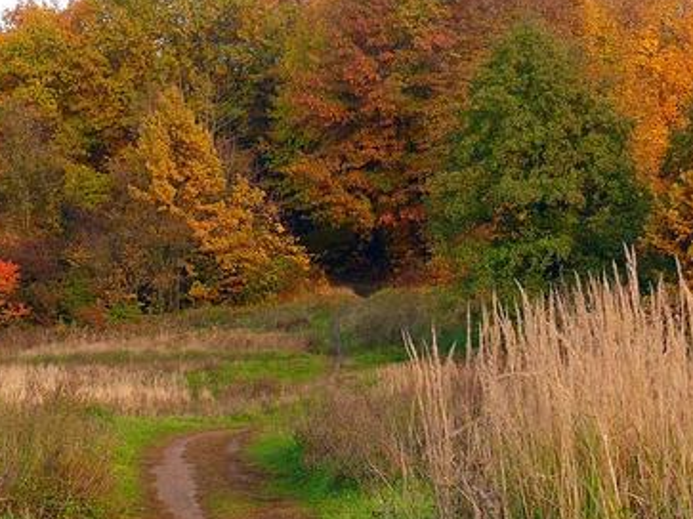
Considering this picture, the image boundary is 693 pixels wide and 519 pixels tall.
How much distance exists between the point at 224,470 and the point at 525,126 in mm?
20236

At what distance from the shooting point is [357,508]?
42.7ft

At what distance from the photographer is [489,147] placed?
124 ft

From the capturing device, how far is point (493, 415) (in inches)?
273

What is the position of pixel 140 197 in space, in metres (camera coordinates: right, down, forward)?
(-9.70, -2.92, 56.06)

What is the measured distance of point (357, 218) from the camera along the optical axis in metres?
57.1

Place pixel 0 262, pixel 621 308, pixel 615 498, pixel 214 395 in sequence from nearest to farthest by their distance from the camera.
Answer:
pixel 615 498 → pixel 621 308 → pixel 214 395 → pixel 0 262

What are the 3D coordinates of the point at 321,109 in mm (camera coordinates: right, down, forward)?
(-1181, -7133, 56697)

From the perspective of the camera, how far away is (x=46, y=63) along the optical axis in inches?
2546

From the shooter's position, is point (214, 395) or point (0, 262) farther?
point (0, 262)

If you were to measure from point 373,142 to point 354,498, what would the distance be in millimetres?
43495

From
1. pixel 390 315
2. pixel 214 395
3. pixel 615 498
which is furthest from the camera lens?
pixel 390 315

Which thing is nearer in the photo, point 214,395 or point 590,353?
point 590,353

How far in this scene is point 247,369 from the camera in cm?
3980

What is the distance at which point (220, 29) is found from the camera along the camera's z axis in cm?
6648

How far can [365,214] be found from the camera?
5683 cm

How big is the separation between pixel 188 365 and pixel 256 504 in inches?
964

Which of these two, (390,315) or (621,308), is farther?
(390,315)

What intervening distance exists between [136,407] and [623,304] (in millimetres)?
23137

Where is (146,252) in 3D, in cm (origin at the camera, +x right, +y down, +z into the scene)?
(-960, -32, 5708)

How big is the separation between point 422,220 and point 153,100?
590 inches

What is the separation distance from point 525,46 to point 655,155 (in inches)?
362

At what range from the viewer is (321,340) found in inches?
1826
